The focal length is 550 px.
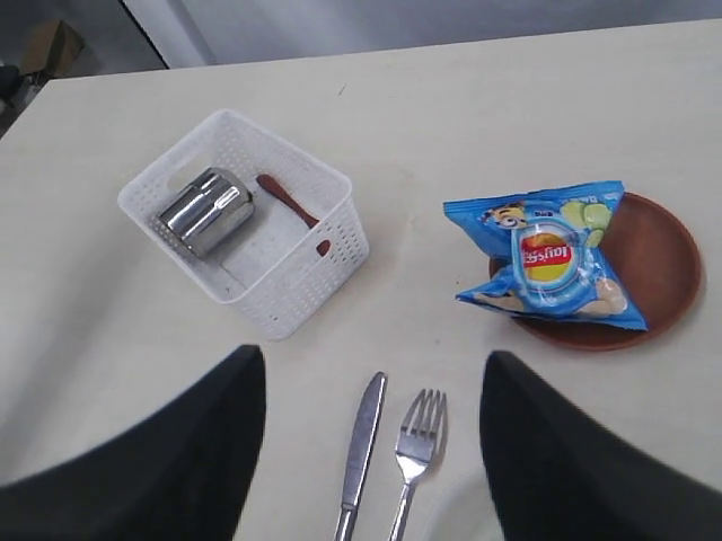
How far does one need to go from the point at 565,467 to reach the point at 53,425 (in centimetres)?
56.4

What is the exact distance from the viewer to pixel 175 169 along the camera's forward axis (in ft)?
1.864

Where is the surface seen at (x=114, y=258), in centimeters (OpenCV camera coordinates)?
(-27.8, 1.2, 63.3)

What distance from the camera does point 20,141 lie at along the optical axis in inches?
33.84

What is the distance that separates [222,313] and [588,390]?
1.077 feet

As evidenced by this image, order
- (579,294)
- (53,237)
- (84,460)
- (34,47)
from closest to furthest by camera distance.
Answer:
(84,460)
(579,294)
(53,237)
(34,47)

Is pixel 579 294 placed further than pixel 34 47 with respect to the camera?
No

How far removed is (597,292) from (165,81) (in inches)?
27.23

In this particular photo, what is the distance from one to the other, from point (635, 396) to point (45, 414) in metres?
0.514

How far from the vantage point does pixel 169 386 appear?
1.667 feet

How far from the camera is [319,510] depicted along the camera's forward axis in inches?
15.93

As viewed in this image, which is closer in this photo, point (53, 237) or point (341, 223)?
point (341, 223)

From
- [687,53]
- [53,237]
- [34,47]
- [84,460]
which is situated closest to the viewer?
[84,460]

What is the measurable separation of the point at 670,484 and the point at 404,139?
0.551 meters

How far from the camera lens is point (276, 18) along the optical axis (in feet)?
3.469

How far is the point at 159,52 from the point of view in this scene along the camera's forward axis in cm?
122.9

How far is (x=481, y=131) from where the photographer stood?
0.573 metres

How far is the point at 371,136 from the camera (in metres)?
0.618

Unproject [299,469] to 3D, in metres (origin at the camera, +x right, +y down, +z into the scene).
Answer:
(-0.047, 0.169, 0.426)

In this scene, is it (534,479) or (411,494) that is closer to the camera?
(534,479)

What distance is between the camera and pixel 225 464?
0.091 meters

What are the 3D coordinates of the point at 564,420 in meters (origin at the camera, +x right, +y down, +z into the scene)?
(0.032, 0.027, 0.087)

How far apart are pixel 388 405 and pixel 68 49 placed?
2.693 meters
